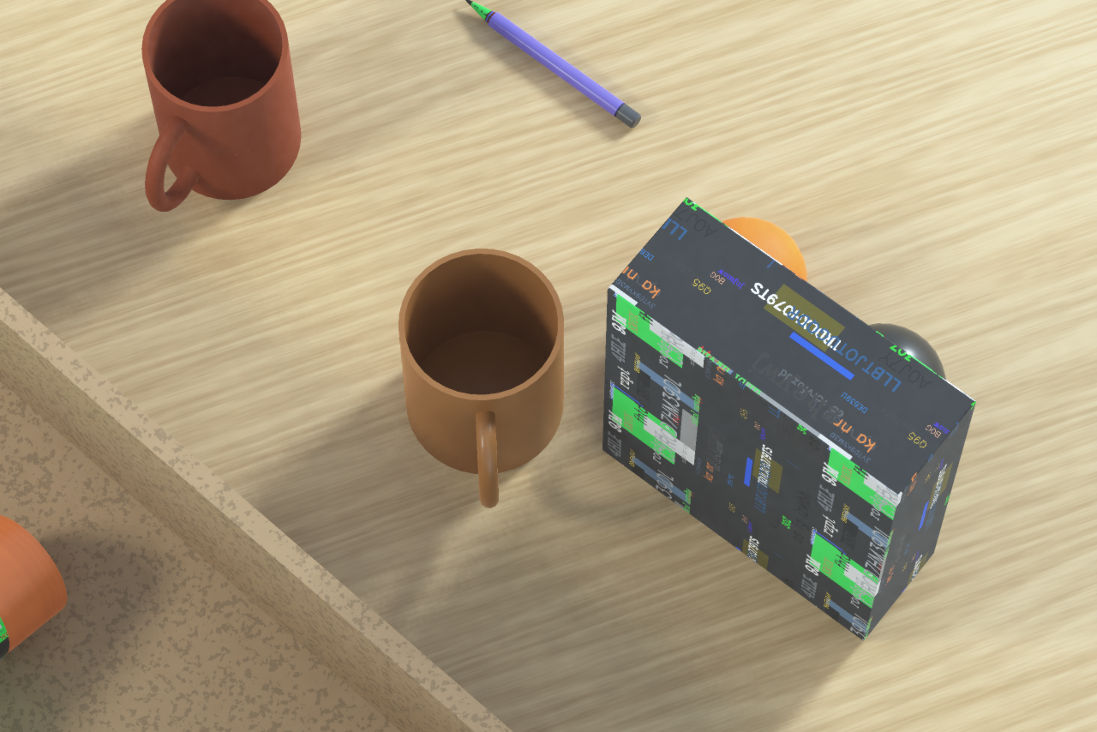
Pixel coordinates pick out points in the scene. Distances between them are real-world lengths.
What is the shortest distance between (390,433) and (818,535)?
254mm

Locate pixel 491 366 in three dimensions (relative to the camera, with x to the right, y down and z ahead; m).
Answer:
(-0.030, 0.000, 1.926)

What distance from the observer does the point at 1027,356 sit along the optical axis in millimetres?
1932

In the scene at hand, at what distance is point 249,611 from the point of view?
1873 millimetres

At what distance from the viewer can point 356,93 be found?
199.4 cm

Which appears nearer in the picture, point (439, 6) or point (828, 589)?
point (828, 589)

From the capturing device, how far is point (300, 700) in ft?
6.08

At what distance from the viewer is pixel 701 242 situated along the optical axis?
1.73 meters

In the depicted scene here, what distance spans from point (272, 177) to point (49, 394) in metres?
0.19

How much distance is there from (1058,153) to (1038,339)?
0.369 feet

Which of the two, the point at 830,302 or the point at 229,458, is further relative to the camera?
the point at 229,458

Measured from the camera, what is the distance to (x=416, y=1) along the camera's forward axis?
79.38 inches

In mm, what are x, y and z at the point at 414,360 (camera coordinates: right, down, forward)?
(-67, -3, 1821)

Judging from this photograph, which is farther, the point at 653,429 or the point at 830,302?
the point at 653,429

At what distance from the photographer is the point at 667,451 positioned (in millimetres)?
1843

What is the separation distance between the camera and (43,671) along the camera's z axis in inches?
73.27

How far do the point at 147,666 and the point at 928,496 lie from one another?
0.41 meters
